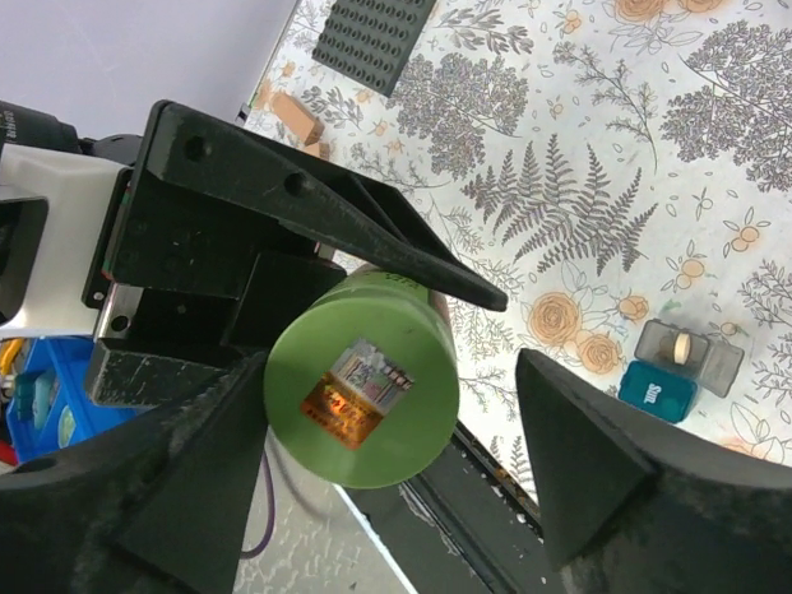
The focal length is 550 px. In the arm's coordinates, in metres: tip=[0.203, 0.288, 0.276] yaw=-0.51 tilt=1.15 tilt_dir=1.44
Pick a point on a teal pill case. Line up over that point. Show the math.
Teal pill case: at (677, 363)
Where the gripper would land: (393, 362)
Error right in the image ≈ 0.013 m
Error up in the image ≈ 0.001 m
Image right, in the arm's axes = (cos(yaw), sin(yaw)) = (cos(-0.51), sin(-0.51)) = (0.873, -0.488)
Image up, in the arm's axes = (-sin(yaw), cos(yaw)) = (0.488, 0.873)
Move = error right × image right + error up × image up = 0.013 × (0.873, -0.488) + 0.001 × (0.488, 0.873) = (0.012, -0.005) m
Target = tip + move = (0.203, 0.288) + (0.012, -0.005) = (0.215, 0.283) m
Length of the move = √(0.012² + (-0.005)²) = 0.013 m
Lined up already (within 0.02 m)? 0.013 < 0.02, so yes
